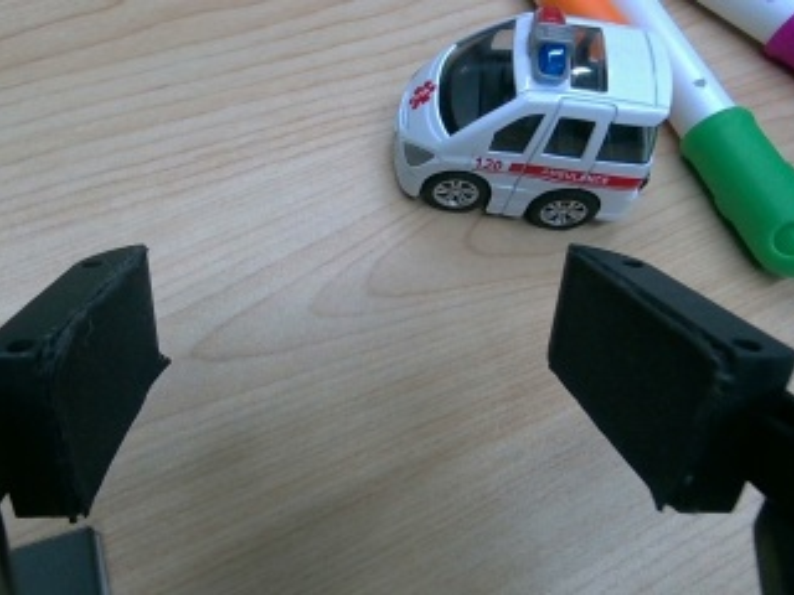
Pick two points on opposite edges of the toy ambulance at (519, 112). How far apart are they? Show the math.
Actual size: about 6.1 cm
Edges: (404, 92), (656, 137)
Size in pixels = sqrt((656 - 404)^2 + (137 - 92)^2) = 256 px
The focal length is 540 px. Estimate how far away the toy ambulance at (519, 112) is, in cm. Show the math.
Distance from the camera = focal length * actual size / size in pixels = 540 * 6.1 / 256 = 12.9 cm
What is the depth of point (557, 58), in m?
0.117
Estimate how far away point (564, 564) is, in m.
0.113
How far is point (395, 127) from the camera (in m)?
0.146
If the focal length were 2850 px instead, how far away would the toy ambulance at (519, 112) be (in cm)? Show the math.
Distance from the camera = focal length * actual size / size in pixels = 2850 * 6.1 / 256 = 67.9 cm
